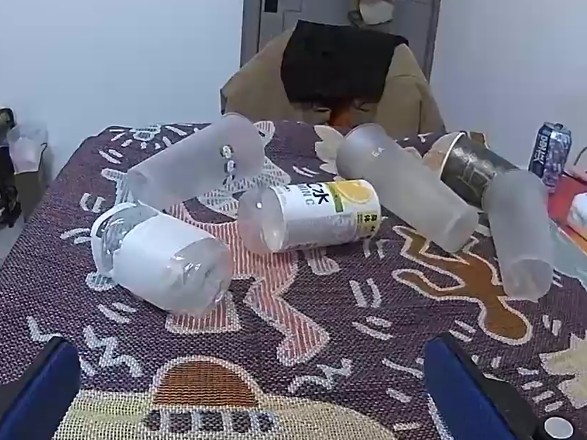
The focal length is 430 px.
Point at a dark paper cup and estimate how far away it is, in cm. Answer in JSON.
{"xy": [469, 168], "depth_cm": 51.5}
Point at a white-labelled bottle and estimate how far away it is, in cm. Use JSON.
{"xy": [166, 260], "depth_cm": 30.6}
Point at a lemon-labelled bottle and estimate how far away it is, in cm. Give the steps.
Location: (314, 214)
Edge pixels: (238, 224), (381, 208)
Size in the image = sqrt((381 - 238)^2 + (224 - 208)^2) = 144 px
True size ≈ 14.0 cm
Depth = focal length * true size / size in the image = 430 * 14.0 / 144 = 41.8 cm
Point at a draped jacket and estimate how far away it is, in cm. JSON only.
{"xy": [342, 77], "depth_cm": 106.9}
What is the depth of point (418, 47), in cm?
179.8
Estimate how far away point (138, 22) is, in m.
1.633
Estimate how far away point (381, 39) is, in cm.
104.2
